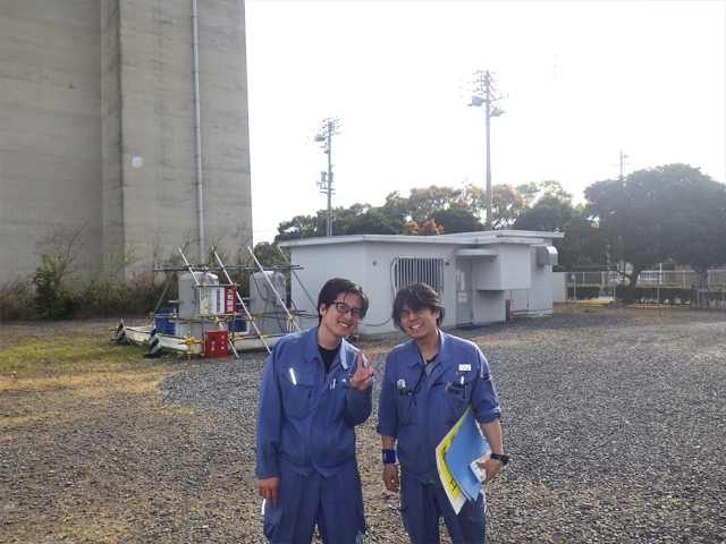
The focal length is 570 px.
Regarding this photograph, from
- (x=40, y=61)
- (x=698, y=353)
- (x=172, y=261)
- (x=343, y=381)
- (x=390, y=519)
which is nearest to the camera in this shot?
(x=343, y=381)

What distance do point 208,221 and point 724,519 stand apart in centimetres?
2858

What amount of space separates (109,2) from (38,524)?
30.3 meters

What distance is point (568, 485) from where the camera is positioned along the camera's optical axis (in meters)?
4.29

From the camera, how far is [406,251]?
49.8ft

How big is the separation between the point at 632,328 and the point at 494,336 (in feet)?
14.3

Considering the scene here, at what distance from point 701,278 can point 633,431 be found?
21337mm

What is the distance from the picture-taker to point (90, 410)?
6914mm

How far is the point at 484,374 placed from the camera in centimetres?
264

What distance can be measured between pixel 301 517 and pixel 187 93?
29932 mm

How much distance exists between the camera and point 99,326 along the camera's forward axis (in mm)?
17859

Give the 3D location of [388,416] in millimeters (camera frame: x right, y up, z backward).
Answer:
(121, -687, -2703)

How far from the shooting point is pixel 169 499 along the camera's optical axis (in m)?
4.12

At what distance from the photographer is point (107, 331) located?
16562 millimetres

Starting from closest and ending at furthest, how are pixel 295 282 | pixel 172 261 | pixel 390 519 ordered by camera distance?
1. pixel 390 519
2. pixel 295 282
3. pixel 172 261

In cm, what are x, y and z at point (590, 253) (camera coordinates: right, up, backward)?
(1068, 88, -2673)

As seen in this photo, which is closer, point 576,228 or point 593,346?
point 593,346

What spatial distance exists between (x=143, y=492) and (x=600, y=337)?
1205 centimetres

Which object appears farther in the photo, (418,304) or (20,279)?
(20,279)

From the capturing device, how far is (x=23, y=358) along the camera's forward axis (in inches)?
452

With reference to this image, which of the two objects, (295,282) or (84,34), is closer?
(295,282)

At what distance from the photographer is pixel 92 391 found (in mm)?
8109

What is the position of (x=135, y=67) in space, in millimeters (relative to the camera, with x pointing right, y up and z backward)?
(-11022, 9922, -27578)
